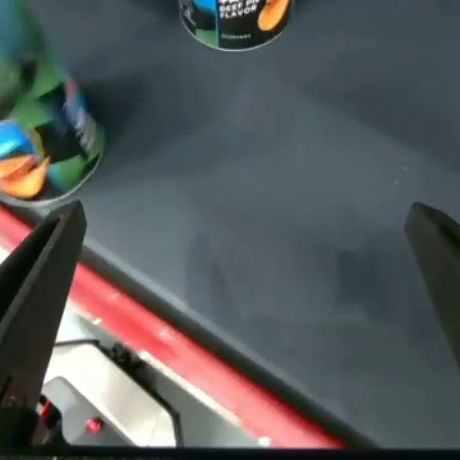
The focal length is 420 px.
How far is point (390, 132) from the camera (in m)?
0.200
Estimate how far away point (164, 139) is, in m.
0.207
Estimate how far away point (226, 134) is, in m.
0.205
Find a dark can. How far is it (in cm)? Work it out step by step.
Pixel: (234, 24)
Edges: (185, 25), (285, 25)
Span in pixels = 285 - 185 = 100 px
Actual span ~ 5.2 cm
Depth = focal length * actual span / span in pixels = 420 * 5.2 / 100 = 21.8 cm
